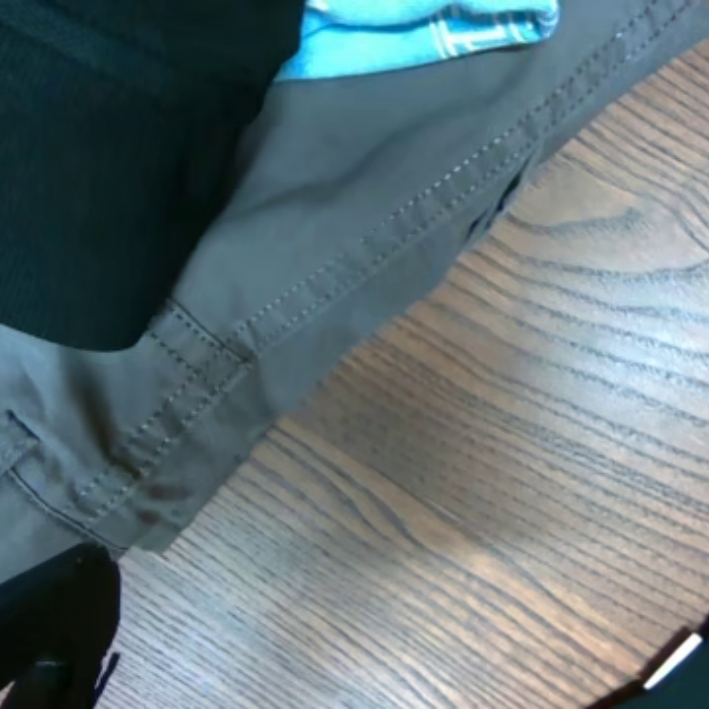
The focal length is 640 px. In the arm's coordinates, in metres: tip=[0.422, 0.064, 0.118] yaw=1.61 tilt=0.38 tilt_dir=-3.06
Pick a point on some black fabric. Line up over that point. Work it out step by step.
Black fabric: pixel (18, 127)
Going straight down, the gripper lands at: (430, 428)
Offset right in the image ~ -0.072 m
Offset up in the image ~ 0.073 m
Image right, in the arm's axes = (cos(yaw), sin(yaw)) = (cos(1.61), sin(1.61)) = (-0.039, 0.999)
Image up, in the arm's axes = (-sin(yaw), cos(yaw)) = (-0.999, -0.039)
Move = offset right * image right + offset up * image up = -0.072 * (-0.039, 0.999) + 0.073 * (-0.999, -0.039) = (-0.070, -0.075) m
Target = tip + move = (0.422, 0.064) + (-0.070, -0.075) = (0.352, -0.011) m
Length of the move = sqrt((-0.070)**2 + (-0.075)**2) = 0.103 m
Lined up to begin with (within 0.02 m)? 0.103 >= 0.02, so no
